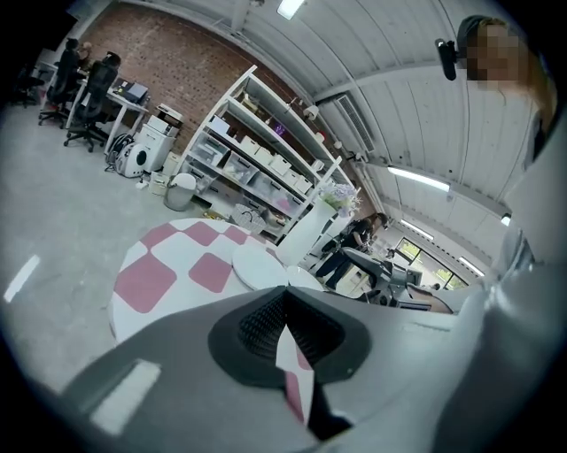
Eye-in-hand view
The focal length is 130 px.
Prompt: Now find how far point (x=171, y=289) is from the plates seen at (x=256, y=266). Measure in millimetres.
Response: 180 mm

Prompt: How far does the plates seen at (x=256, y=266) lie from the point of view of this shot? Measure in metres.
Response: 0.294 m

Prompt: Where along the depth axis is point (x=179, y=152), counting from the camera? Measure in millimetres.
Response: 1674 mm

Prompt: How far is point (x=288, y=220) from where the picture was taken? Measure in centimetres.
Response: 229.6 cm

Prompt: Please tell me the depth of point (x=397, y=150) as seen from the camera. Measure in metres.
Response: 1.971 m

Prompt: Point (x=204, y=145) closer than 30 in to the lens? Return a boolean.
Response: false

